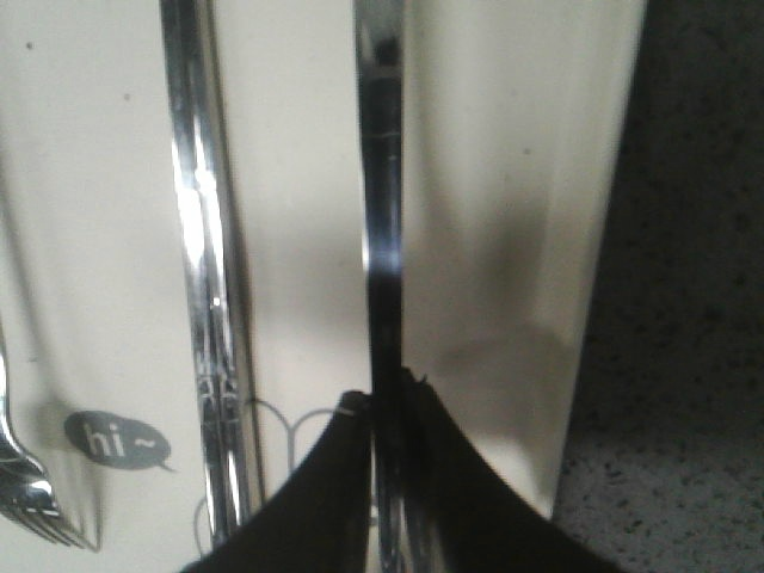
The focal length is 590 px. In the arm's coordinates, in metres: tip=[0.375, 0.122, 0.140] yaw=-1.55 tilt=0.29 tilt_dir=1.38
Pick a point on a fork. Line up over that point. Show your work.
Fork: pixel (28, 498)
Going straight down, the gripper lands at: (396, 427)
Offset right in the image ~ -0.102 m
Offset up in the image ~ -0.036 m
Image right, in the arm's axes = (cos(yaw), sin(yaw)) = (cos(-1.55), sin(-1.55)) = (0.021, -1.000)
Image up, in the arm's axes = (-sin(yaw), cos(yaw)) = (1.000, 0.021)
Move = offset right * image right + offset up * image up = -0.102 * (0.021, -1.000) + (-0.036) * (1.000, 0.021) = (-0.038, 0.101) m
New position = tip + move = (0.375, 0.122) + (-0.038, 0.101) = (0.337, 0.223) m
Distance to move = sqrt((-0.038)**2 + 0.101**2) = 0.108 m
Lined up already (within 0.02 m)? 0.108 >= 0.02, so no
